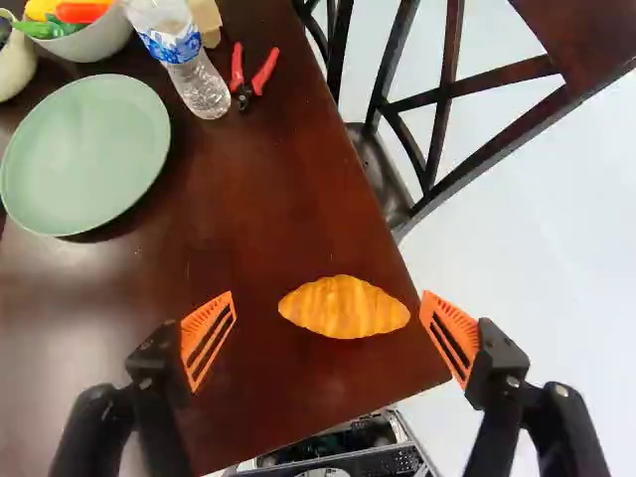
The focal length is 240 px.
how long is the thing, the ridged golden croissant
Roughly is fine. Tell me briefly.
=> Roughly 120 mm.
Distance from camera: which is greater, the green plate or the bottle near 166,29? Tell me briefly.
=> The green plate sits farther back.
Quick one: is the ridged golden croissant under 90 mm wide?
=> yes
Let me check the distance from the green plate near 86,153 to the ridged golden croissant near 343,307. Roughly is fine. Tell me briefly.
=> I'd say 418 mm.
